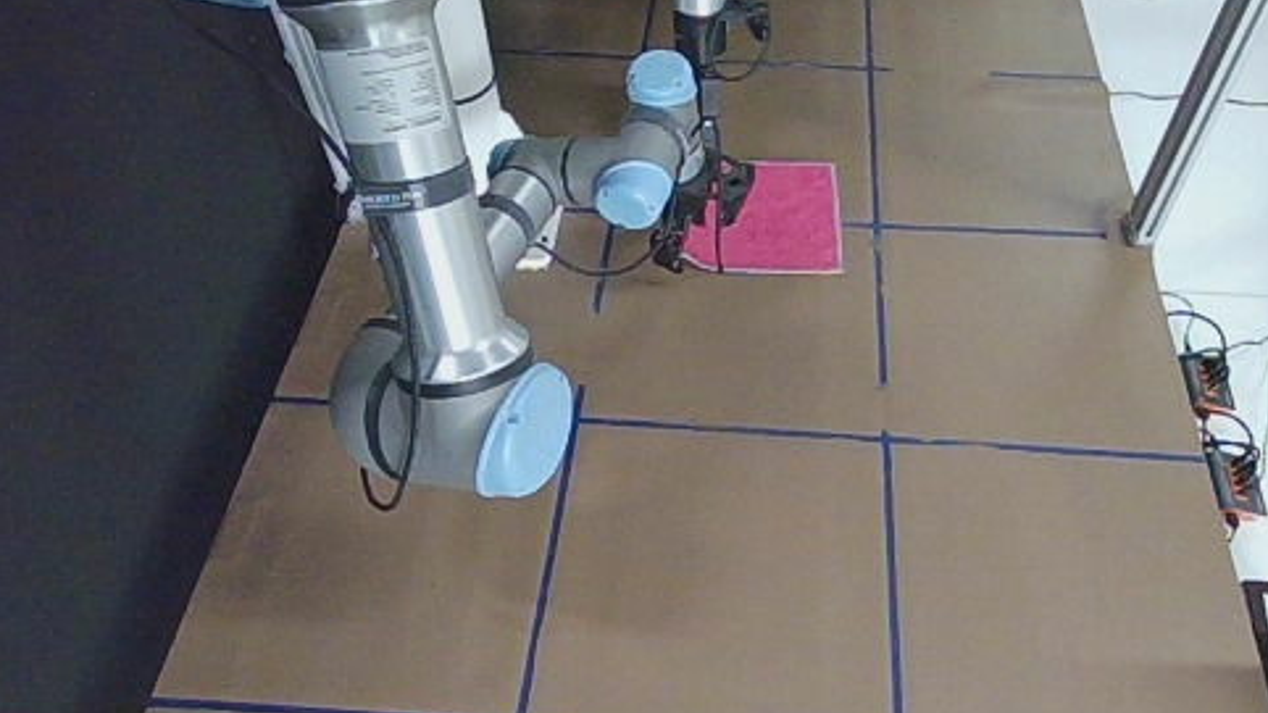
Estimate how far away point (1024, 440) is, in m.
1.24
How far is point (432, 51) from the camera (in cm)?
67.6
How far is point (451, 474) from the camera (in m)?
0.83
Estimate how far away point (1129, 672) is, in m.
1.06
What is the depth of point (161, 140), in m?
1.12
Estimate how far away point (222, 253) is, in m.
1.28
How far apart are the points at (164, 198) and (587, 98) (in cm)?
73.5
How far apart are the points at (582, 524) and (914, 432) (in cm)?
43.9
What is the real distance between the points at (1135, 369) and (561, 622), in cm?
82.7
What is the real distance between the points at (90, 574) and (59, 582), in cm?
5.0
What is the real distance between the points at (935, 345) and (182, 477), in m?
1.01
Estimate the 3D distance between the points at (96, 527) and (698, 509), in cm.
67.2
